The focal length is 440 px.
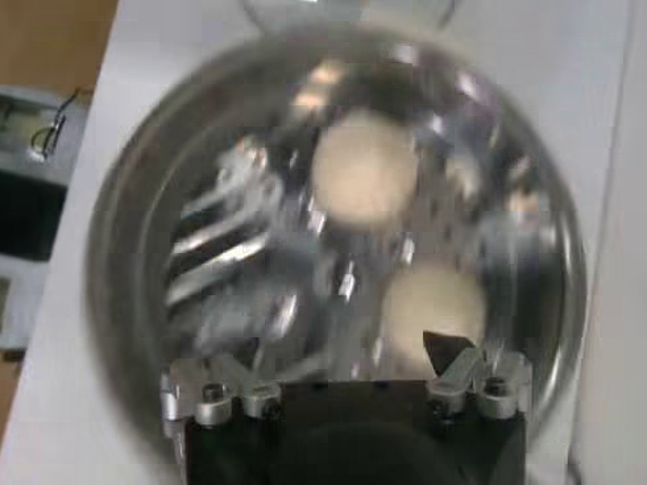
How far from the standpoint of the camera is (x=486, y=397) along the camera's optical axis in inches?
5.90

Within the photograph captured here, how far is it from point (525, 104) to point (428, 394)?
471mm

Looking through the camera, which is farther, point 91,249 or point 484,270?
point 484,270

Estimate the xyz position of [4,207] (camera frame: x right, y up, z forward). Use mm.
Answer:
(-609, 67, 834)

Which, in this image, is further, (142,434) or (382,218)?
(382,218)

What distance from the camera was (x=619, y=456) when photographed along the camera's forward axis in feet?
1.37

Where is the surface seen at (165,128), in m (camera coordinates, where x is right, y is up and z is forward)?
(-0.097, 0.070, 0.270)

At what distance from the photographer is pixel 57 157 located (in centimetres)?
94.8

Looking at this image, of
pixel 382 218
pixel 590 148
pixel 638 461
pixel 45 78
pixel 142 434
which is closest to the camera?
pixel 142 434

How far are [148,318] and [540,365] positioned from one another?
26.3 centimetres

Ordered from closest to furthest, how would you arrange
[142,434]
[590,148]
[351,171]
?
[142,434] < [351,171] < [590,148]

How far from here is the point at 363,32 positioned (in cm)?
26.4

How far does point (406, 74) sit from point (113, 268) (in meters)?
0.22

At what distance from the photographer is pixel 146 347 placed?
11.64 inches

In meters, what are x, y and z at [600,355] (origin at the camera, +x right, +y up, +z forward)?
(0.302, -0.123, 0.462)

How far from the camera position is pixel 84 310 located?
238 millimetres

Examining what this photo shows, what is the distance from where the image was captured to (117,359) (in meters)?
0.25

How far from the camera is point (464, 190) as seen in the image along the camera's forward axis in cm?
32.3

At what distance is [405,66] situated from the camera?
27.3 centimetres

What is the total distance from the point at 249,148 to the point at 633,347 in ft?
1.40

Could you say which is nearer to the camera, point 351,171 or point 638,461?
point 351,171

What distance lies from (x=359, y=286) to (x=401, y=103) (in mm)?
132

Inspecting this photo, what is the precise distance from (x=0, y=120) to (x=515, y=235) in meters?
1.18
